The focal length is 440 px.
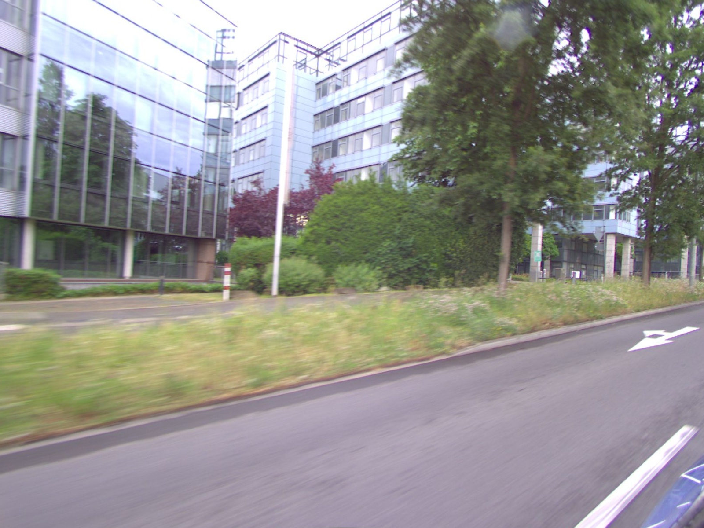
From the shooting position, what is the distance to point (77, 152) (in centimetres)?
2302

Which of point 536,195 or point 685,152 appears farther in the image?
point 685,152

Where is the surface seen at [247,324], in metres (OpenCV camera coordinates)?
(-1.76, 0.98, 7.30)

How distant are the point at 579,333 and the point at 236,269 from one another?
15464 mm

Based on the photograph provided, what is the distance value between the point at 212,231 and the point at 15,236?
431 inches

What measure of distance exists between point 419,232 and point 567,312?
8.12 m

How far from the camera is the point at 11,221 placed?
20.6 metres

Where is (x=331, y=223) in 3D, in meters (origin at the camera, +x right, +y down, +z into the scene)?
(-0.88, -1.64, 18.34)

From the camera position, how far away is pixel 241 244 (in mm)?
21326

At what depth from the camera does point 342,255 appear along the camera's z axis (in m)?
17.7

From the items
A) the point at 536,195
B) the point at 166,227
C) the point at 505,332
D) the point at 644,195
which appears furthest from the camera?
the point at 166,227

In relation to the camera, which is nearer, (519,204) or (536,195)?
(536,195)

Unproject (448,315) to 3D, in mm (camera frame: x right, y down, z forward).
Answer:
(1888, 972, 8630)

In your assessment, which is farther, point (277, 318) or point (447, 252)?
point (447, 252)

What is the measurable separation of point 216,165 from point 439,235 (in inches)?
678

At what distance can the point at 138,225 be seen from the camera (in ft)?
80.0

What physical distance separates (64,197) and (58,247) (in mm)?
2918

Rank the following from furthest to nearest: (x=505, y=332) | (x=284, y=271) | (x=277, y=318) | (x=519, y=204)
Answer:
(x=284, y=271) → (x=519, y=204) → (x=505, y=332) → (x=277, y=318)

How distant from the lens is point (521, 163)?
32.8ft

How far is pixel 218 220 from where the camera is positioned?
97.5 feet

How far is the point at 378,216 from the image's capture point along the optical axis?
59.0ft

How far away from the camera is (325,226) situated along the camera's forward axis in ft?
60.4

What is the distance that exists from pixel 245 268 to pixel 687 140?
1772 centimetres
